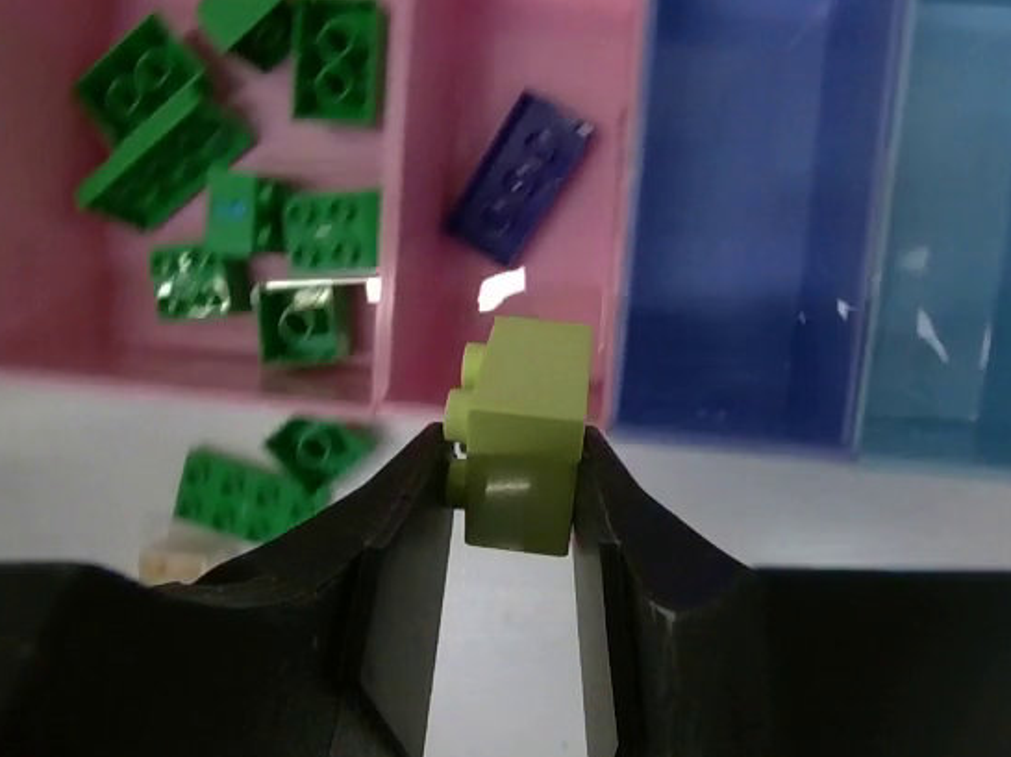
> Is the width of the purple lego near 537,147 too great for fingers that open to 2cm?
Yes.
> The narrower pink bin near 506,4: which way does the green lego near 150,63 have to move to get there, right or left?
right
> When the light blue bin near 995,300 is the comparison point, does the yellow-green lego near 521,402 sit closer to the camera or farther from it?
closer
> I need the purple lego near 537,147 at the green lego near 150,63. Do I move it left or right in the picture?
left
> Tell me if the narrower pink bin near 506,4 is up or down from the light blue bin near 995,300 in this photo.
up
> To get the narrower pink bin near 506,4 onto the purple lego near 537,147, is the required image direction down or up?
down
